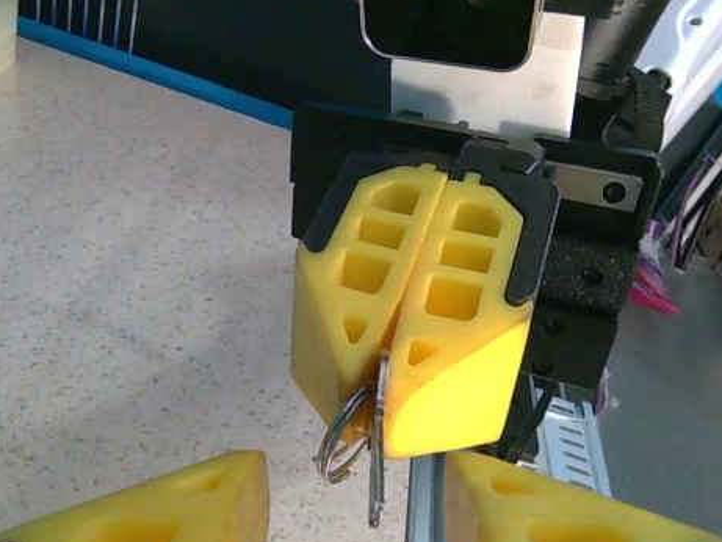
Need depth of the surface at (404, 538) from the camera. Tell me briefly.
From the viewpoint of this photo, the surface at (404, 538) is 323 mm away.
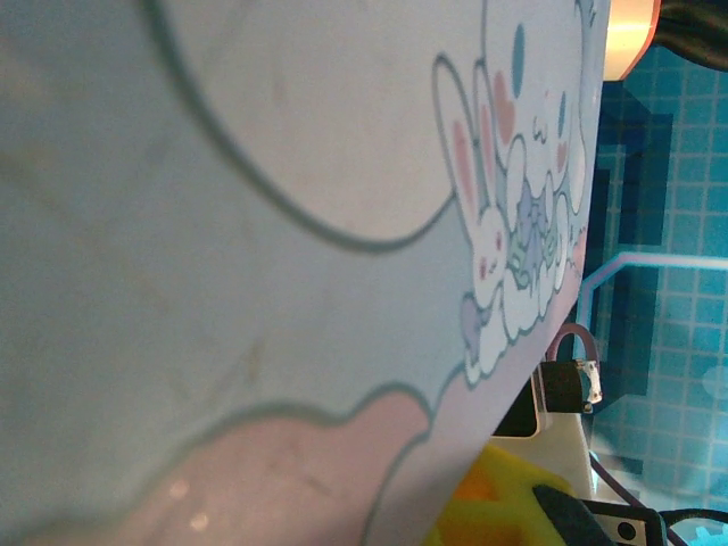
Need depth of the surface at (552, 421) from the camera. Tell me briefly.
From the viewpoint of this photo, the surface at (552, 421) is 197 mm away.
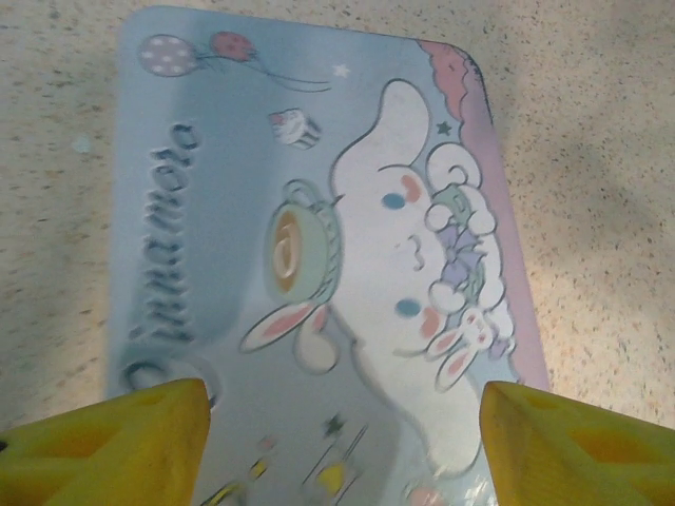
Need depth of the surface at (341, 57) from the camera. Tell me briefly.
From the viewpoint of this photo, the surface at (341, 57) is 143 mm away.
